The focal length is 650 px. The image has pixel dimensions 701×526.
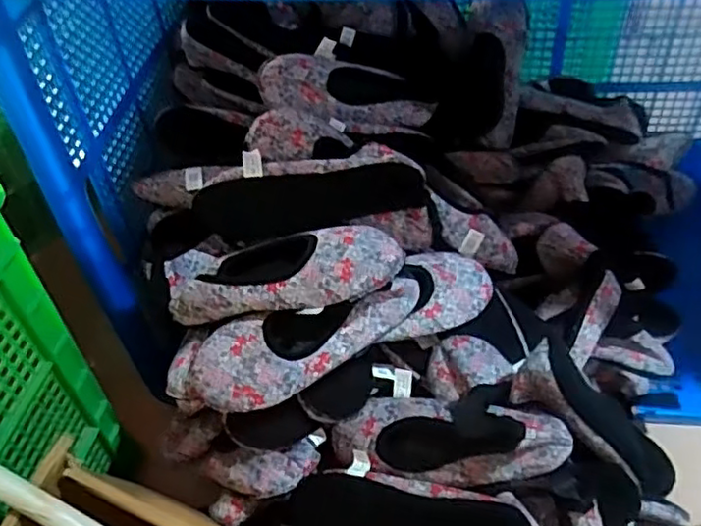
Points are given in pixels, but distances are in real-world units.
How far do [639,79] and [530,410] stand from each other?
78.6 cm

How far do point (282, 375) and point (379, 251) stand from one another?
0.16m

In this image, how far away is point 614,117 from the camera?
1047 mm

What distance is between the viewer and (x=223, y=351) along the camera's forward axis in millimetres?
667

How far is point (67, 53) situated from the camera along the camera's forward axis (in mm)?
741

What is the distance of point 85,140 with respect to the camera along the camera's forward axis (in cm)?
78.0

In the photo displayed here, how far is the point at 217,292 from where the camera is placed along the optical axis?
67.8 centimetres

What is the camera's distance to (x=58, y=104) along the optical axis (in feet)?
2.37

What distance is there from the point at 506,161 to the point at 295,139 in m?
0.41

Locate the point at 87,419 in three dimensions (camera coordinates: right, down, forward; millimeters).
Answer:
(-331, 197, 823)

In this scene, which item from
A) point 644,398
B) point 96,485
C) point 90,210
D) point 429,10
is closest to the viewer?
point 96,485

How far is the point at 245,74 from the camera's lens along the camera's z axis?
0.92 meters

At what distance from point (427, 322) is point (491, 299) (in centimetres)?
10.3

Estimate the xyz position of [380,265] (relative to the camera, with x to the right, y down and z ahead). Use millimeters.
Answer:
(30, 2, 650)

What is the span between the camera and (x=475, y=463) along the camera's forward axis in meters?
0.66

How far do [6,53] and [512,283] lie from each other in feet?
2.31

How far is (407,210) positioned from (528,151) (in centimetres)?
34.5

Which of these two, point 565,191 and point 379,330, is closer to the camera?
point 379,330

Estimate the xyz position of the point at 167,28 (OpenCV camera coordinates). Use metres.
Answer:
(-0.284, -0.363, 1.013)

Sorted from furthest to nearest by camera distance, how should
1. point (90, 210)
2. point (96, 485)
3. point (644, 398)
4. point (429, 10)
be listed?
point (429, 10), point (644, 398), point (90, 210), point (96, 485)

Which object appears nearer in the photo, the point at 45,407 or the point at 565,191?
the point at 45,407

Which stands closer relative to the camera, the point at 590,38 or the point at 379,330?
the point at 379,330

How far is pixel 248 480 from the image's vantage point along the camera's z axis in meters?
0.71
